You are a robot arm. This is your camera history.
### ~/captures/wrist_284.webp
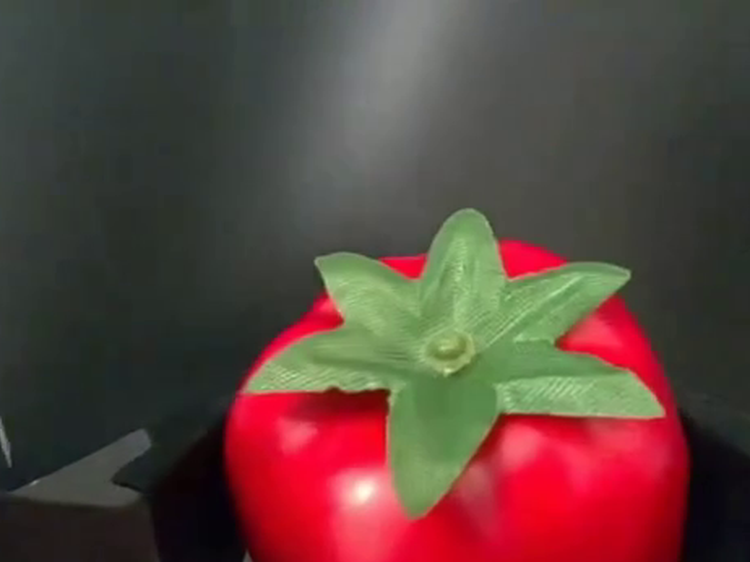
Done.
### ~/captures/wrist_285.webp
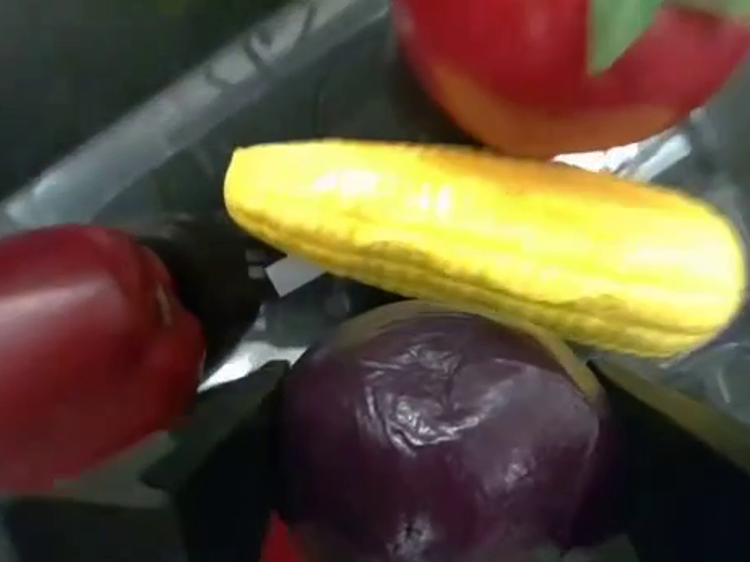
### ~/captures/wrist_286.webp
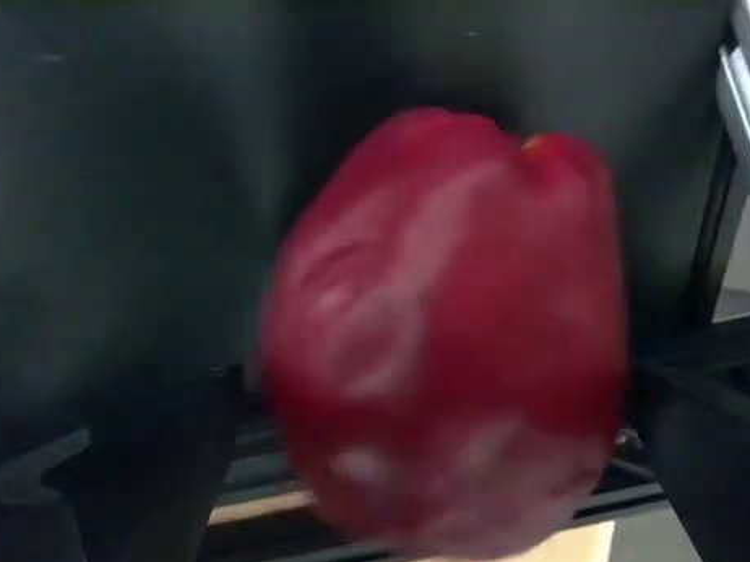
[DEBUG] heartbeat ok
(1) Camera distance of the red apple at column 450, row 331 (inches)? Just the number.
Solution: 3.6
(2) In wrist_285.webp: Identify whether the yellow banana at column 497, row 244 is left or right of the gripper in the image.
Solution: right
